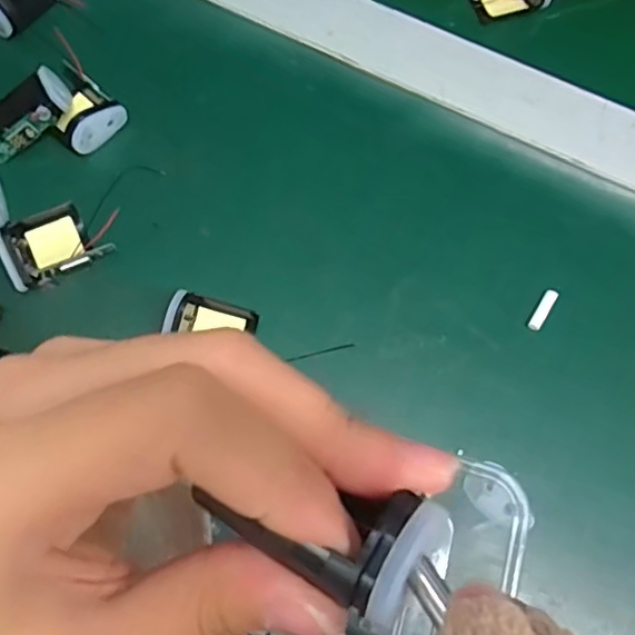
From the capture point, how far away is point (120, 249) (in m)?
0.343

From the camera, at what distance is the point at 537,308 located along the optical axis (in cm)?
33.6

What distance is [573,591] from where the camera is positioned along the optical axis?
0.294 metres

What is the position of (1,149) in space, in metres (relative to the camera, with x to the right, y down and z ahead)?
(-0.175, -0.093, 0.352)

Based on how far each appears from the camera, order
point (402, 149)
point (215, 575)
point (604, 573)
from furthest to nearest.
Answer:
point (402, 149)
point (604, 573)
point (215, 575)

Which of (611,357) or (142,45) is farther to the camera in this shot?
(142,45)

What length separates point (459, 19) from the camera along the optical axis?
0.405 metres

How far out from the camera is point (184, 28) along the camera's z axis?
0.394 metres

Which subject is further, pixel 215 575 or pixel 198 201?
pixel 198 201

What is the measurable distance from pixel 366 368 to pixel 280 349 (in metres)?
0.044

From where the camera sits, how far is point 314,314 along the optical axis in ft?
1.107

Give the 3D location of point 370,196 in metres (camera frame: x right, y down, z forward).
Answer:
(0.030, -0.068, 0.362)

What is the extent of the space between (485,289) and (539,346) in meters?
0.039

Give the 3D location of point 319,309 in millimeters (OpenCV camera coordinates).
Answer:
(1, -4, 338)

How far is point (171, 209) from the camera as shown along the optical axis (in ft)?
1.164

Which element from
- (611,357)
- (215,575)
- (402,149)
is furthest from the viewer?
(402,149)

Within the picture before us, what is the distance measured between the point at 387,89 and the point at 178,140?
0.127 meters

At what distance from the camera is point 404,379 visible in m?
0.322

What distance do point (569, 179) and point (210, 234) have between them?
0.200m

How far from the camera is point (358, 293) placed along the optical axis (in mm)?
341

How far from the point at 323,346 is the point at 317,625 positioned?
0.223 m

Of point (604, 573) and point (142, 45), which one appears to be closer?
point (604, 573)

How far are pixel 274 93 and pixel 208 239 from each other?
101 millimetres
